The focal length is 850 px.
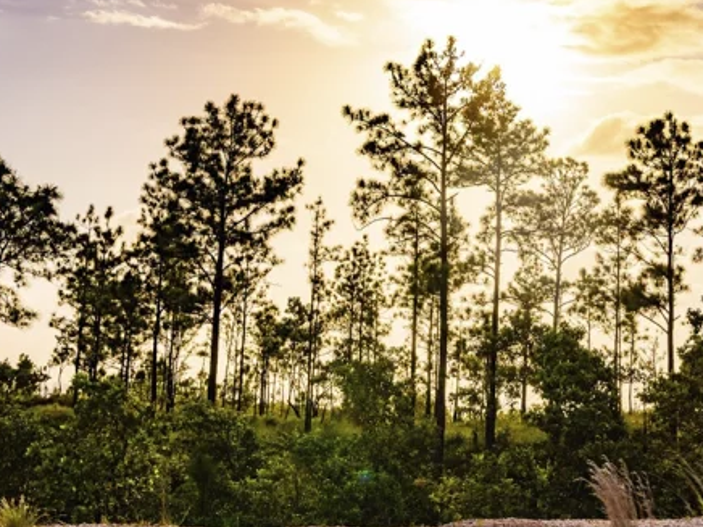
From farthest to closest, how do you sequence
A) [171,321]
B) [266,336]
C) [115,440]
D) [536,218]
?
[266,336], [171,321], [536,218], [115,440]

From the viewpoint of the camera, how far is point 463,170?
24.5 m

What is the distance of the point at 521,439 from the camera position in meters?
31.2

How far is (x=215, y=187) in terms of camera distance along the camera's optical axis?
30.5 m

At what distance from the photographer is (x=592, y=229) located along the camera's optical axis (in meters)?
36.4

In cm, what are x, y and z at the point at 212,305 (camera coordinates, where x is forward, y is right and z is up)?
(3102, -502, -152)

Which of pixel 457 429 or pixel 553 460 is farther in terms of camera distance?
pixel 457 429

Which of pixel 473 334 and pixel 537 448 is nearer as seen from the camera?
pixel 537 448

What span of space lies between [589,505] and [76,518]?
9.99 m

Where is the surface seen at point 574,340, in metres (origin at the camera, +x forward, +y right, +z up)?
(19.40, 5.20, -1.80)

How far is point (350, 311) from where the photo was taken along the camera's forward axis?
52.6 m

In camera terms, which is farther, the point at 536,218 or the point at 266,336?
the point at 266,336

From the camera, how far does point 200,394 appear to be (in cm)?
2192

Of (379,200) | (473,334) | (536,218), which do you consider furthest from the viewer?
(536,218)

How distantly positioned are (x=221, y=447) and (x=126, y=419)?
6.94 ft

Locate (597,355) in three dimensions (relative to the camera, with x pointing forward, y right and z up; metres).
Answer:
(18.95, 5.60, -2.09)

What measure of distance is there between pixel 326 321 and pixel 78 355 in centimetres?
1495

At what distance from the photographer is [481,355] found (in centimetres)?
2855

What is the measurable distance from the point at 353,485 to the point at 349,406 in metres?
3.35

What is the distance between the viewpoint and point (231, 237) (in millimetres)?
30217

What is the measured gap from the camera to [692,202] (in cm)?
3107

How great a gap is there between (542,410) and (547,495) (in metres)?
2.05

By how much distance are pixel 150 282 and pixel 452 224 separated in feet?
76.1
